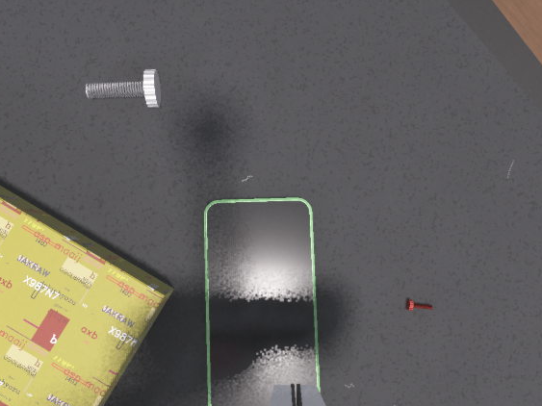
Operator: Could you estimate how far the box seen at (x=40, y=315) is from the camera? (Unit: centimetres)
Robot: Depth: 25.4 centimetres.
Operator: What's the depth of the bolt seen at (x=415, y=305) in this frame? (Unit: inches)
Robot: Somewhere near 11.8 inches.
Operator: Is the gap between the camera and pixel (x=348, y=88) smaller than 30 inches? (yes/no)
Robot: Yes.
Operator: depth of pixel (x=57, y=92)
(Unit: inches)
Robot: The depth is 11.9 inches.
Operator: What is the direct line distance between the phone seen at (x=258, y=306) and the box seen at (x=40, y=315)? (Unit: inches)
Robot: About 5.0 inches apart.
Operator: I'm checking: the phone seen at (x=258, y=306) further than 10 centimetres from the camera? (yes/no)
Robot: Yes.
